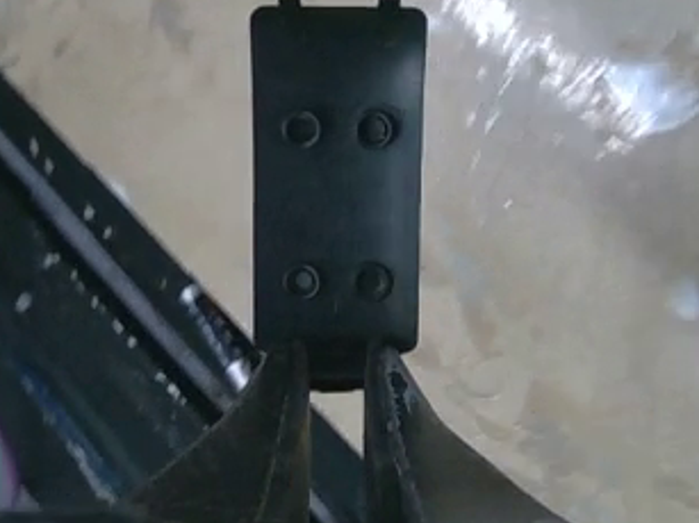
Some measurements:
### So how far away from us is point (210, 401) in this picture?
0.317m

### distance point (124, 176) and point (240, 203)
0.058m

### What's the camera depth reading for point (697, 310)?
0.208m

### Point (124, 176) is how far from the camera?
0.321m

### What's the depth to point (438, 289)?
0.249m

### Range to point (55, 78)?
0.334m

### Which is the more distant of point (240, 203) and point (105, 408)?
point (105, 408)

### Give an estimate of the distance between point (210, 401) and point (697, 310).
0.174m

